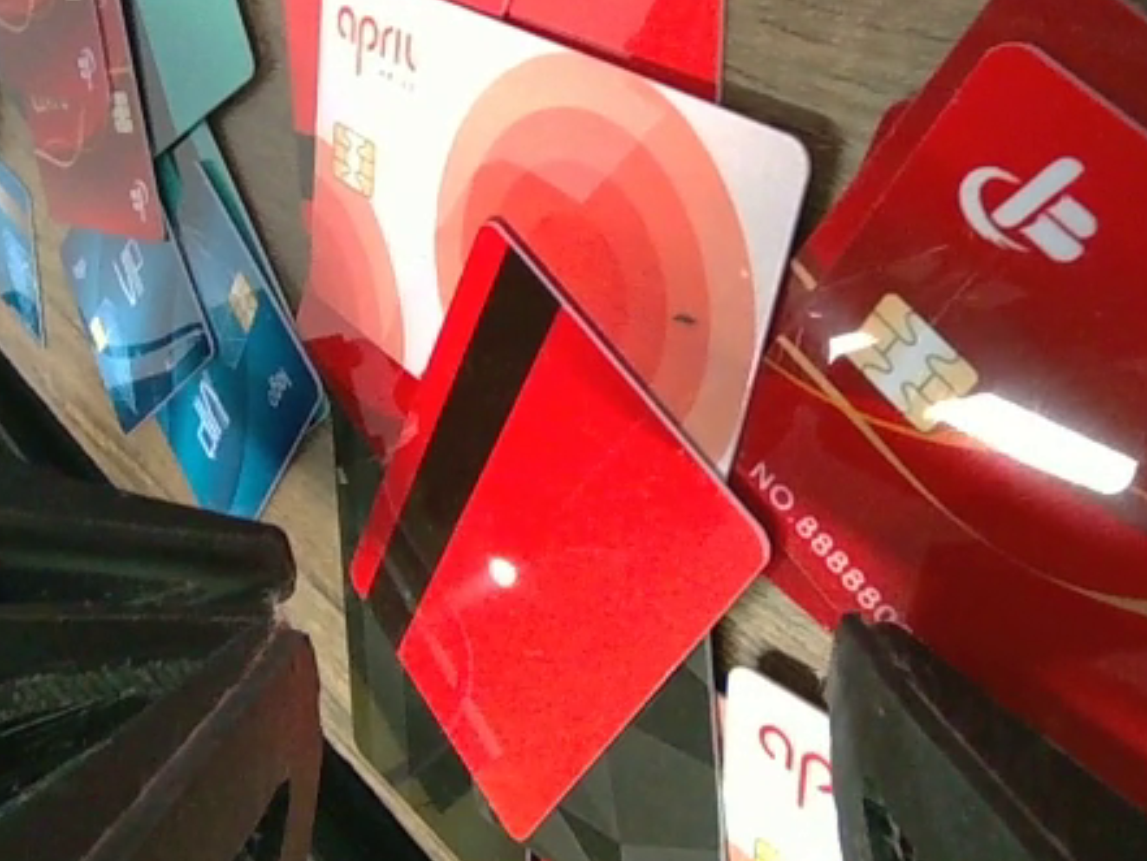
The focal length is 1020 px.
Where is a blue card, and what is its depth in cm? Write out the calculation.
Location: (136, 303)
Edge pixels: (115, 237), (170, 397)
Apparent size = √((170 - 115)² + (397 - 237)²) = 169 px
Real size ≈ 3.9 cm
Depth = focal length × real size / apparent size = 1020 × 3.9 / 169 = 23.5 cm
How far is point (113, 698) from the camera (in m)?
0.150
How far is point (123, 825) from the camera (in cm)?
6.1
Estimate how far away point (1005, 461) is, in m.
0.086
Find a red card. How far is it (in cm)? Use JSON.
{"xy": [547, 511], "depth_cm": 13.4}
